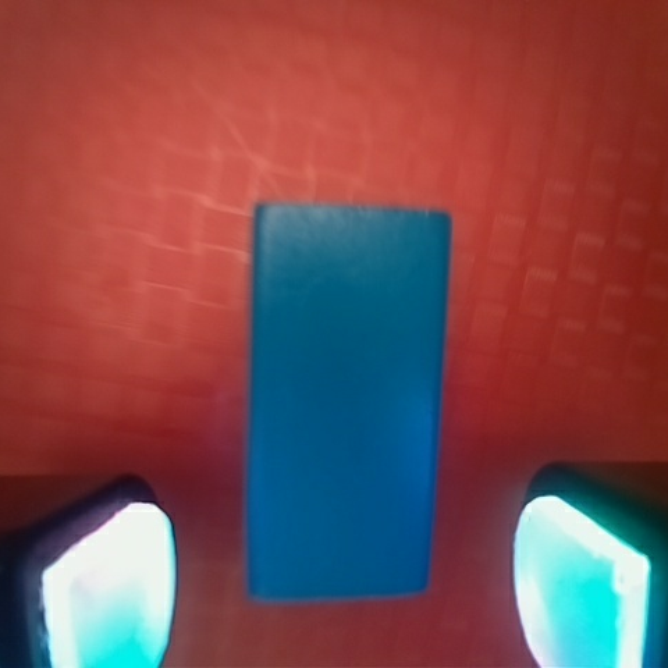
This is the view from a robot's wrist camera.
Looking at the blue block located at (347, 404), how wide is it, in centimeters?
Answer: 2.8 cm.
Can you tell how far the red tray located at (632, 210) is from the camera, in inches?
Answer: 3.3 in.
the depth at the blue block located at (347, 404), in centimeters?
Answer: 6.7 cm.
